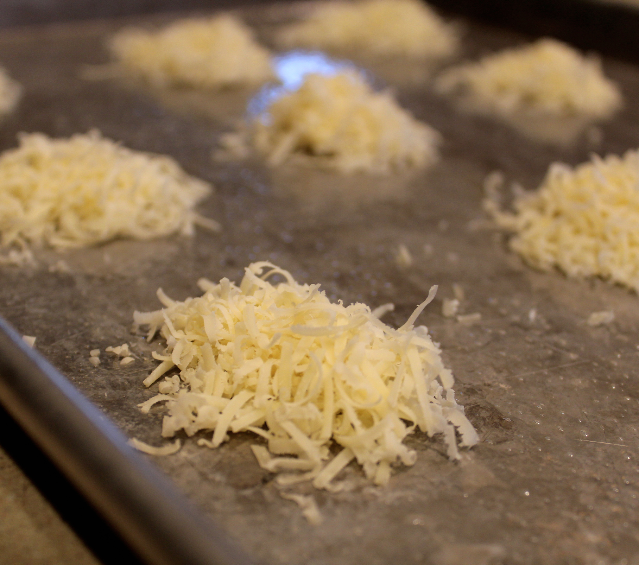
From end to end, how long is the shredded parmesan cheese at (302, 376), in centimetres?
Answer: 6.0
